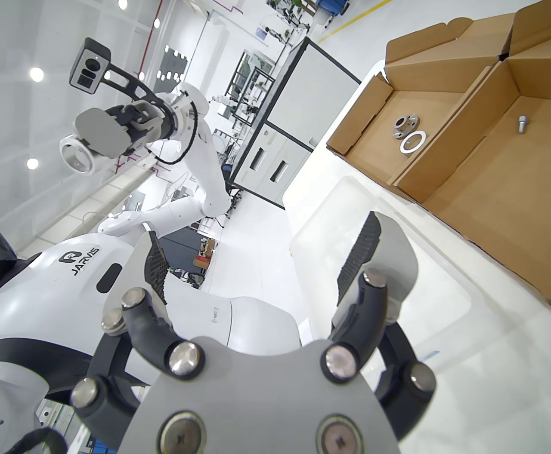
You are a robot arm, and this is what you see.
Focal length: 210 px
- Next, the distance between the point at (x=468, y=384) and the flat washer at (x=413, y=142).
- 0.394 metres.
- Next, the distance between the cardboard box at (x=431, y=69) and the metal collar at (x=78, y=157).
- 0.593 metres.
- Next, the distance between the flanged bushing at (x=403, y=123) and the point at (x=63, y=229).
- 6.893 metres.
